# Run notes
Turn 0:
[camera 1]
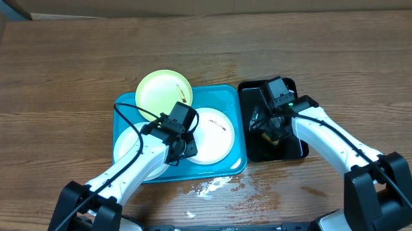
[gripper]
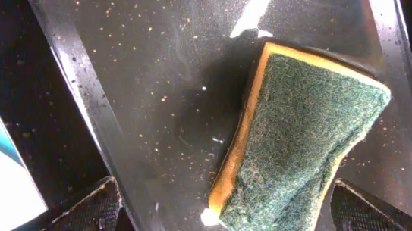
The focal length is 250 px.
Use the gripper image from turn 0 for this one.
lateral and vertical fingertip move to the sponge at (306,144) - Right: 1.4 in / up: 0.4 in.
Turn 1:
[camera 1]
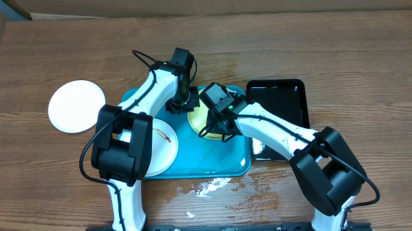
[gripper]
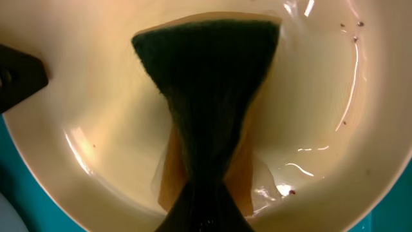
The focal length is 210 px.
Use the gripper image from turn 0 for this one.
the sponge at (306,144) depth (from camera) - 4.1 in.
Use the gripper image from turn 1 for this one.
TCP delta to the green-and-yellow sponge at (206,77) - Right: 0.0 in / up: 2.0 in / forward: 0.4 in.
